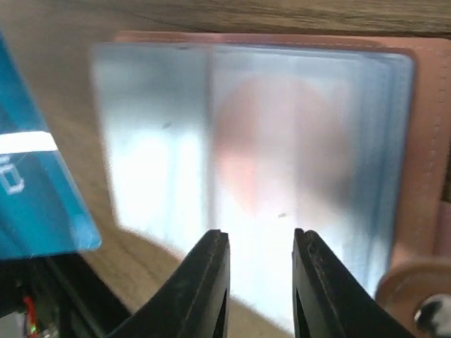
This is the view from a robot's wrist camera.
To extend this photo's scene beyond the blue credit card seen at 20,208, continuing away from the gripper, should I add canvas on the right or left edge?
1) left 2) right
1)
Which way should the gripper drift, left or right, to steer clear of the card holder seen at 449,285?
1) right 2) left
2)
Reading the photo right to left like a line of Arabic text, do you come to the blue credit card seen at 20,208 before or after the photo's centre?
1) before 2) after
2)
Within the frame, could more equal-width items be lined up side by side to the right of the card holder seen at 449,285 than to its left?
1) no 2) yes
1)
